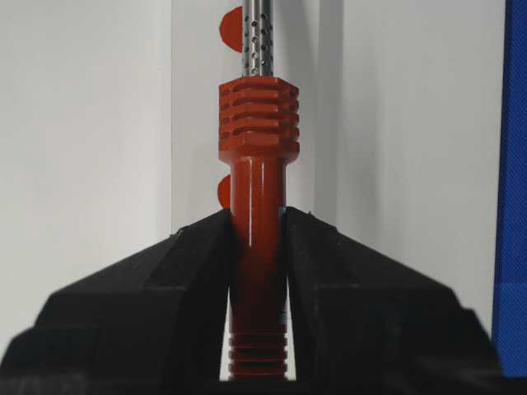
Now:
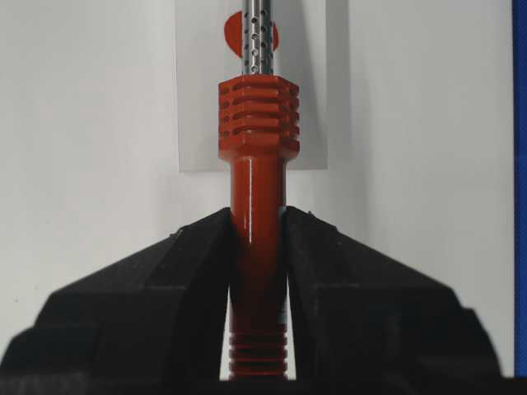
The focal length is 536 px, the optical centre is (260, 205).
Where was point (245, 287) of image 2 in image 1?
moved
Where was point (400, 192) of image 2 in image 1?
hidden
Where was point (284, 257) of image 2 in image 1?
moved
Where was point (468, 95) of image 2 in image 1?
[451, 241]
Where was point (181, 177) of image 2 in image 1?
hidden
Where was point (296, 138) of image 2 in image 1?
on the gripper
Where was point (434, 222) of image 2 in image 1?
hidden
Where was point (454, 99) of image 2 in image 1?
[438, 245]
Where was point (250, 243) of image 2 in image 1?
moved
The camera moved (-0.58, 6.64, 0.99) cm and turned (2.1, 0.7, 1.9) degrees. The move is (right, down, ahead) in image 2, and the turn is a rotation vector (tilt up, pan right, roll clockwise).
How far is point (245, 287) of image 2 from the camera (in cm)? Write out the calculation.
Match in image 1: it moved, so can't triangulate
Depth ≈ 14.8 cm
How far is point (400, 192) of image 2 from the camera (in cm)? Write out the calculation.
Match in image 1: hidden, so can't triangulate
Depth ≈ 21.7 cm
